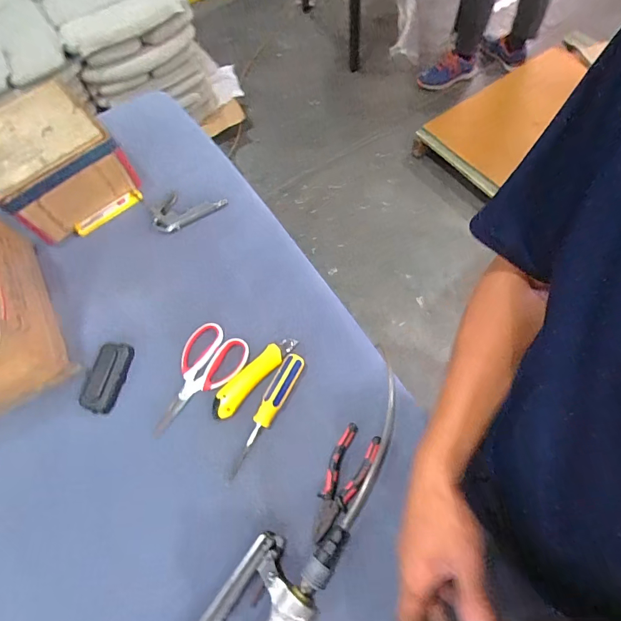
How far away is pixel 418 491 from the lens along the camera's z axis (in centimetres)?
34.5

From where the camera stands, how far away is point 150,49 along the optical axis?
4.548 feet

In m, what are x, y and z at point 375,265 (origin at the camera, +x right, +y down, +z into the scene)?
(0.257, -0.179, 1.546)

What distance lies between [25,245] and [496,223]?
75.6 centimetres

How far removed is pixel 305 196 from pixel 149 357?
48.36 inches

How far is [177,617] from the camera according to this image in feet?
1.584

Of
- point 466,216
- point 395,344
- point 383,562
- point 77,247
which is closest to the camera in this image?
point 383,562

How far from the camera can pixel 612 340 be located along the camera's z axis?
223 mm

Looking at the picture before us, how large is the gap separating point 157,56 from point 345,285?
109.4 cm

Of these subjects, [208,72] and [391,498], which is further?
[208,72]

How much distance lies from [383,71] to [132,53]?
4.126 ft

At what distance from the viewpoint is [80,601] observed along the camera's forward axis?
0.504 metres

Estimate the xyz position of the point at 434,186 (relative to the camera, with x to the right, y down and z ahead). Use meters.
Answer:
(0.518, -0.517, 1.626)

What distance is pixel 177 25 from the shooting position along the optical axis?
4.468ft

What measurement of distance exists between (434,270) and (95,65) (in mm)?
1448

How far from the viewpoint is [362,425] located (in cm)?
56.1

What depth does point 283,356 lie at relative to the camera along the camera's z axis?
0.613 meters

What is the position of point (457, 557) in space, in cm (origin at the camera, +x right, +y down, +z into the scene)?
(11.6, 19.5, 30.9)

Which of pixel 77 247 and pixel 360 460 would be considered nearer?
pixel 360 460

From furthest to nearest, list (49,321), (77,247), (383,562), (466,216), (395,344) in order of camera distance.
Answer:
(466,216) → (395,344) → (77,247) → (49,321) → (383,562)

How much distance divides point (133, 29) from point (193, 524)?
4.973ft

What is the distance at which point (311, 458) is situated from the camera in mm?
546

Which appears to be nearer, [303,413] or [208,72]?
[303,413]
